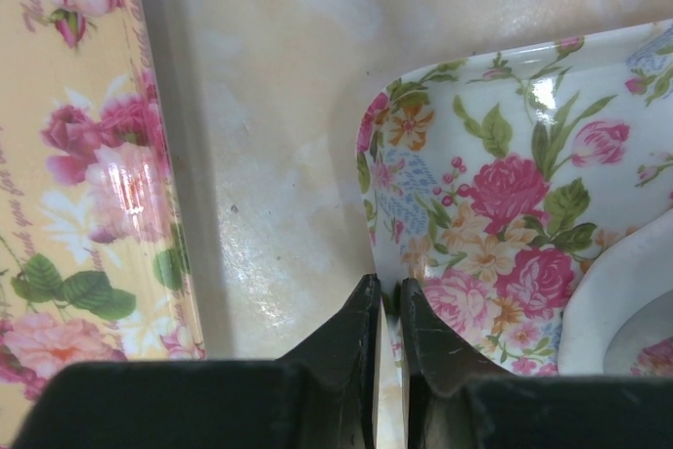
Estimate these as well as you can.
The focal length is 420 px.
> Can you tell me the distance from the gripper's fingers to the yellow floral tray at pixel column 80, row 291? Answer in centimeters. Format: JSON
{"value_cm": 10.5}
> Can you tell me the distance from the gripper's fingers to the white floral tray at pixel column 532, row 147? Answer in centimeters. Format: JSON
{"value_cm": 6.8}
